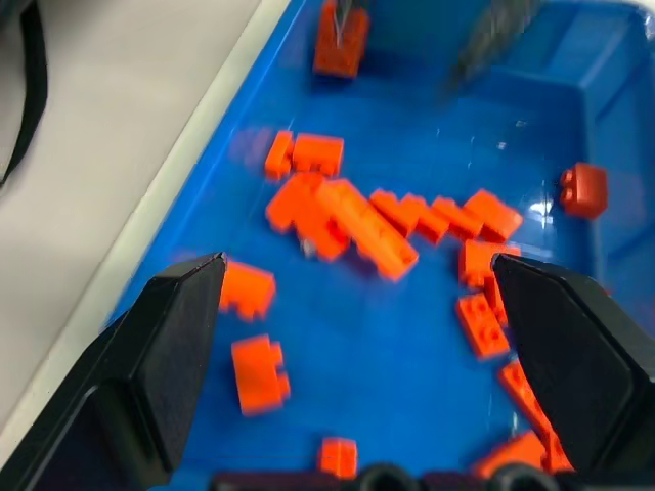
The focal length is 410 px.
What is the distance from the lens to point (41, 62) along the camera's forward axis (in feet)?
0.982

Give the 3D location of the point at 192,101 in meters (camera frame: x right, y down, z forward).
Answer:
(-0.097, -0.106, 0.293)

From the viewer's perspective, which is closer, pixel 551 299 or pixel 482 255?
pixel 551 299

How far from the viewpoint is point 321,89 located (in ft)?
0.966

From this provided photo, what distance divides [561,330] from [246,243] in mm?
179

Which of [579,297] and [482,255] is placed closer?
[579,297]

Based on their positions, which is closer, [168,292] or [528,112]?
[168,292]

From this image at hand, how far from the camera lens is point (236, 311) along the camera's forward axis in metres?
0.208

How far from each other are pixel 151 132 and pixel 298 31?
0.393 ft

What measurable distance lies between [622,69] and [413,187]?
0.157 meters

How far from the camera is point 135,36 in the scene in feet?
1.083

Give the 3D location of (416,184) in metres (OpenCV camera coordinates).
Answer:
(0.055, -0.039, 0.251)

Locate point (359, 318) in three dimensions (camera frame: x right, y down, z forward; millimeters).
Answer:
(17, 37, 209)

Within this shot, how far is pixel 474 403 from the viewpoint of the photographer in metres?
0.189

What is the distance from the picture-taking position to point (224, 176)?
0.662ft

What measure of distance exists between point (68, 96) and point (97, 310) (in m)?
0.176

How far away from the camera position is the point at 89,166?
261mm

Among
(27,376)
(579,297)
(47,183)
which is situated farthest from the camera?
(47,183)

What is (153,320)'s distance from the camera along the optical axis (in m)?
0.067

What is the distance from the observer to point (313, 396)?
189 millimetres

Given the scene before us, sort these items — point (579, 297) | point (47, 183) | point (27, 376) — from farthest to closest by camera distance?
point (47, 183), point (27, 376), point (579, 297)

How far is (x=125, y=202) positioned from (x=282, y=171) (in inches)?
3.90

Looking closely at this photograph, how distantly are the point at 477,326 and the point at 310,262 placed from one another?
0.303ft
